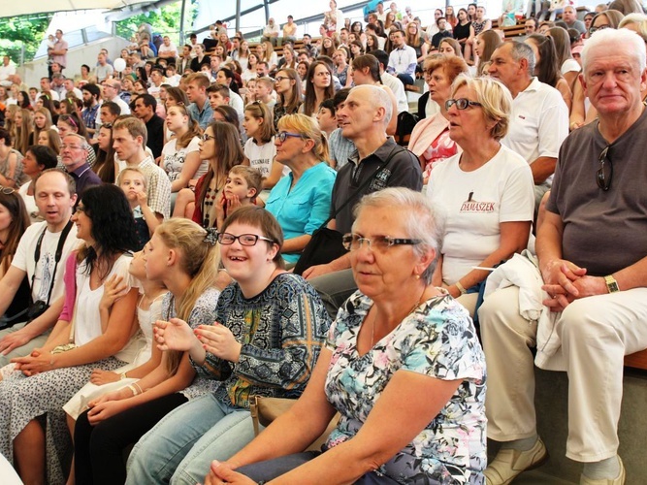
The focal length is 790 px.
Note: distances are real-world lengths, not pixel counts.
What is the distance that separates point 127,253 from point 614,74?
8.33 feet

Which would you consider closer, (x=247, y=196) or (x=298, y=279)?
(x=298, y=279)

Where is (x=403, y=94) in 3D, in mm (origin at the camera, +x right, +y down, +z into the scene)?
(800, -1487, 7972)

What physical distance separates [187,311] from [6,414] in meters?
1.14

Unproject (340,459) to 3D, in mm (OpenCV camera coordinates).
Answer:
(44, 540, 1976)

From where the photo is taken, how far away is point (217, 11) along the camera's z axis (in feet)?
91.4

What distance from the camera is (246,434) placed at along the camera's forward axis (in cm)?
281

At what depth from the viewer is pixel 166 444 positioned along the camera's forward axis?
293 centimetres

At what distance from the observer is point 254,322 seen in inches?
117

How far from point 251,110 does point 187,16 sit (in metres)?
23.4

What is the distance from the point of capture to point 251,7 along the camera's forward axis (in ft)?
87.3

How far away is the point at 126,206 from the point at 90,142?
25.1 ft

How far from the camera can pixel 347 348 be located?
222 cm

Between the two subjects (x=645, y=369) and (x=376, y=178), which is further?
(x=376, y=178)

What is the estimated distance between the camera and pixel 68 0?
90.1 feet

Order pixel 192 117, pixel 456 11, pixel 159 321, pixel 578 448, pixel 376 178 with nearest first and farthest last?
pixel 578 448
pixel 159 321
pixel 376 178
pixel 192 117
pixel 456 11

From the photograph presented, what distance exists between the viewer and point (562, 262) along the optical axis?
2.72m

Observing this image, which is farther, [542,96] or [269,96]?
[269,96]

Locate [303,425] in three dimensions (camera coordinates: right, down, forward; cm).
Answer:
(-6, 52, 228)

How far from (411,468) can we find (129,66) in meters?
20.3

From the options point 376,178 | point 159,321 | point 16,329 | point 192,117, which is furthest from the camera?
point 192,117

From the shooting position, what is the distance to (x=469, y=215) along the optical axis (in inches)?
131

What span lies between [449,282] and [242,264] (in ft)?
3.06
